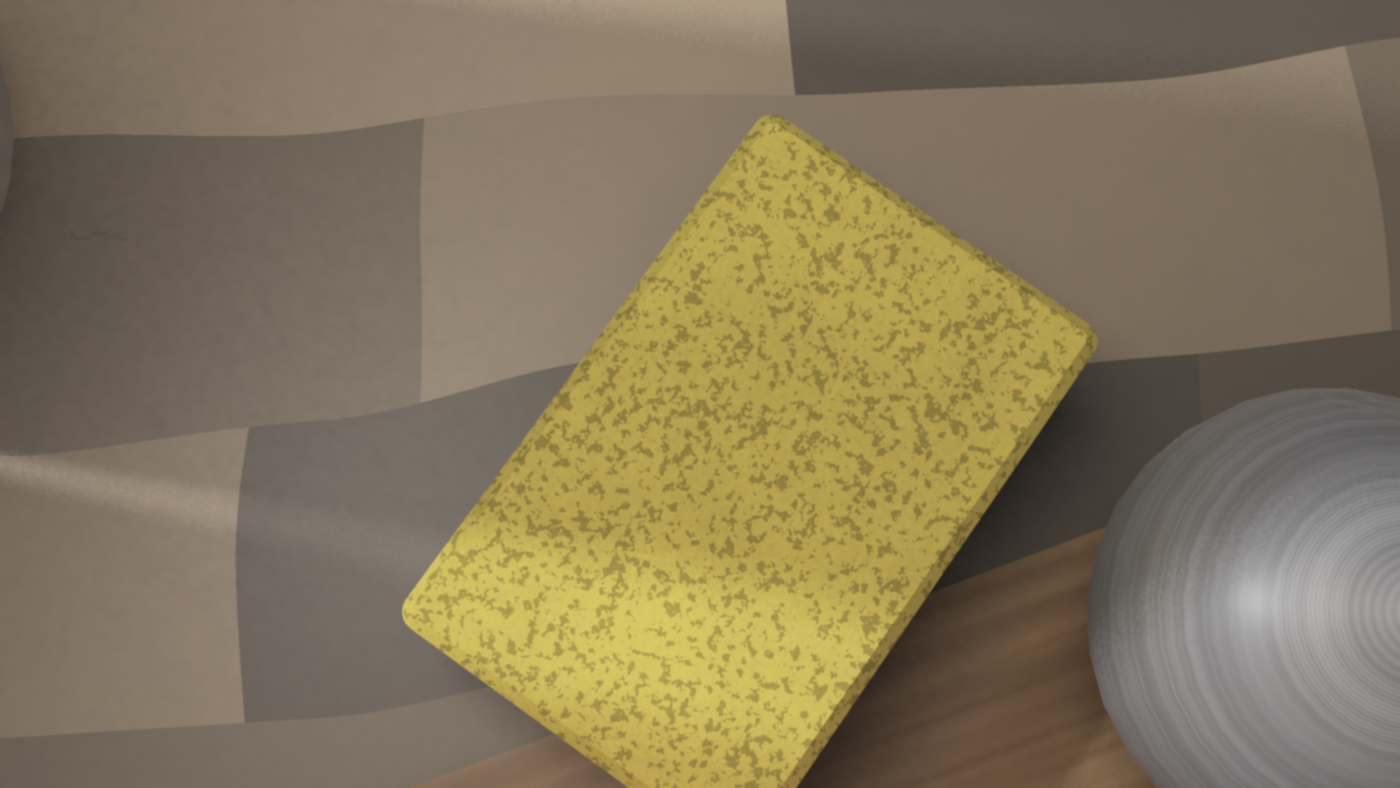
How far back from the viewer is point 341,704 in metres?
0.291

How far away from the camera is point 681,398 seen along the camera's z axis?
0.260m

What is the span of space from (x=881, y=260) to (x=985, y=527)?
0.191 feet

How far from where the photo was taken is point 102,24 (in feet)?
1.023

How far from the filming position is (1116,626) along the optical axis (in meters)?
0.248

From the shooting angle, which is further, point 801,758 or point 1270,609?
point 801,758

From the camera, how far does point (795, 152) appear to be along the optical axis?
0.873 ft

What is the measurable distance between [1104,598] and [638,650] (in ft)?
0.224

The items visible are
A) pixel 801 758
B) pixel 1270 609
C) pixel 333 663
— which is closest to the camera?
pixel 1270 609

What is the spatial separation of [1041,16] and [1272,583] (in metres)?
0.126

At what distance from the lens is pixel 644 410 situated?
259 millimetres

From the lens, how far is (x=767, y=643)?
0.832 ft

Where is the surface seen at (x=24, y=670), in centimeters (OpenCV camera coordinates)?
(-11.4, 4.7, 29.2)

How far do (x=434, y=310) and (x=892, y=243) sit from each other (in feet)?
0.281

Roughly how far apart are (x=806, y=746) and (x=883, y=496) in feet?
0.126

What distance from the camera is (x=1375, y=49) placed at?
1.020 ft

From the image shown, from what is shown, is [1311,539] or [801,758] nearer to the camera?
[1311,539]

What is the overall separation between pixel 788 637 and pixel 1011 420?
0.153 ft

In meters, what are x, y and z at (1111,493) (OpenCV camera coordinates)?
(0.071, 0.017, 0.297)

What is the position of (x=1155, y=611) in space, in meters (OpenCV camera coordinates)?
(0.063, 0.030, 0.240)

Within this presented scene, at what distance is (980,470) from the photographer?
0.258 metres

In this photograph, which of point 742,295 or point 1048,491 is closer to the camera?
point 742,295

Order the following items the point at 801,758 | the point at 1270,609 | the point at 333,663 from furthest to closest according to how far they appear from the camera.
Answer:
the point at 333,663 > the point at 801,758 > the point at 1270,609
